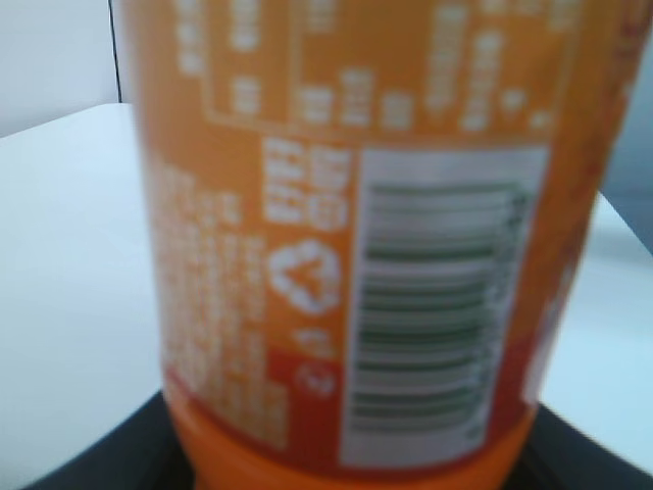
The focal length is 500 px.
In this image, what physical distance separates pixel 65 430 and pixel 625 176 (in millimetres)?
558

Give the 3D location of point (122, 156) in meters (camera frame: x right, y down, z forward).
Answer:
(-0.177, -0.064, 0.432)

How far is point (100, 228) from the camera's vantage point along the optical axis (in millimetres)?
327

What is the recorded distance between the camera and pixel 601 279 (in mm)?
302

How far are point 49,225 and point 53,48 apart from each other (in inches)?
12.05

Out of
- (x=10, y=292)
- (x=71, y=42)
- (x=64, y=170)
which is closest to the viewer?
(x=10, y=292)

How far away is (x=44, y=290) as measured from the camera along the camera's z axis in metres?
0.27

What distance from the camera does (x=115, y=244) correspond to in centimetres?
31.3

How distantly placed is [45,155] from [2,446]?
286mm

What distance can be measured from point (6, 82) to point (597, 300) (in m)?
0.55

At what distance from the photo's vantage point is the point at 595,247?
33.7cm

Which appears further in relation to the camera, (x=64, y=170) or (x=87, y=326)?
(x=64, y=170)

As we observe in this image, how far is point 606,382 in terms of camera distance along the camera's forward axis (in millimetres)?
226

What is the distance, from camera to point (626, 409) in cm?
21.2

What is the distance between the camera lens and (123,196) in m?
0.37

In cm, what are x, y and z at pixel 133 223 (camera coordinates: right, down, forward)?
(-13.2, -0.5, 33.9)

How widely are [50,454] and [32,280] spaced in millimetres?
119

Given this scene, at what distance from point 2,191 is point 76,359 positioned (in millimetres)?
184

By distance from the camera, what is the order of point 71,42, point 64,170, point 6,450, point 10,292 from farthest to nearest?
point 71,42 > point 64,170 > point 10,292 > point 6,450

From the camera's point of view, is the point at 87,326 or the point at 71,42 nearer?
the point at 87,326

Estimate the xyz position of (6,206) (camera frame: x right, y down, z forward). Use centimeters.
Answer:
(-21.1, -1.6, 33.1)

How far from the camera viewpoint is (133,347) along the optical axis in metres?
0.24

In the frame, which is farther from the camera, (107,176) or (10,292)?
(107,176)
